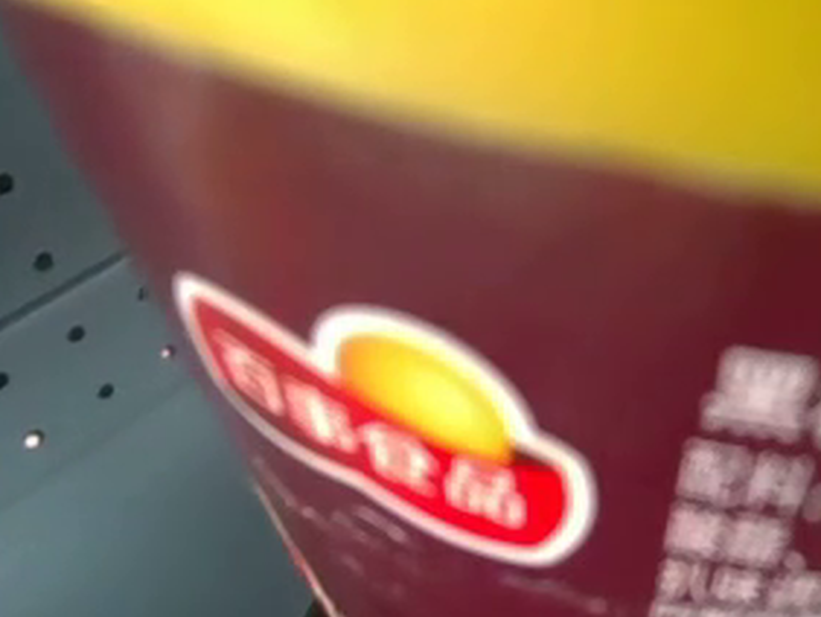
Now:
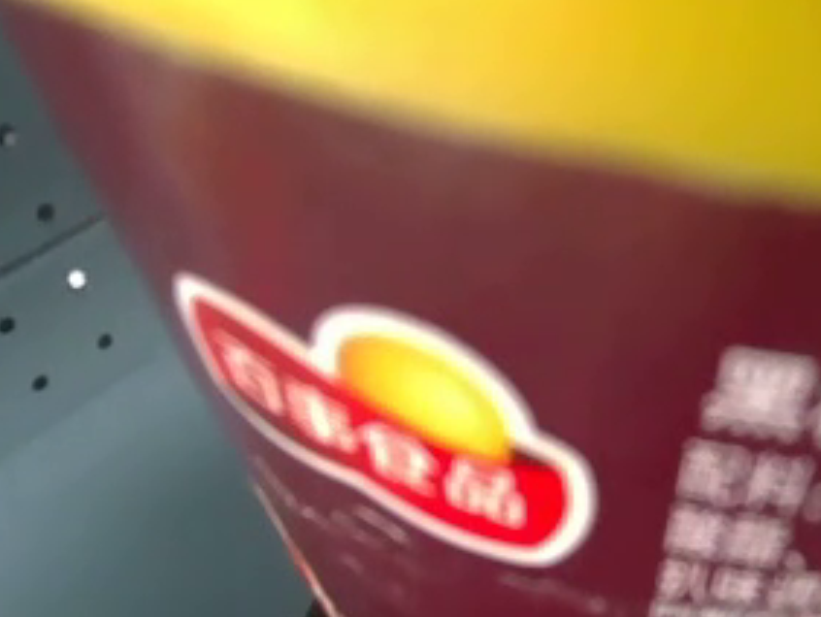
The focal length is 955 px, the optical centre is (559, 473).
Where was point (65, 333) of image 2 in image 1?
[132, 341]
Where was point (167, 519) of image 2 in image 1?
[223, 529]
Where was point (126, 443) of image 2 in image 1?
[187, 453]
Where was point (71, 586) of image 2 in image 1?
[127, 594]
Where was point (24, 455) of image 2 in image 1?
[88, 464]
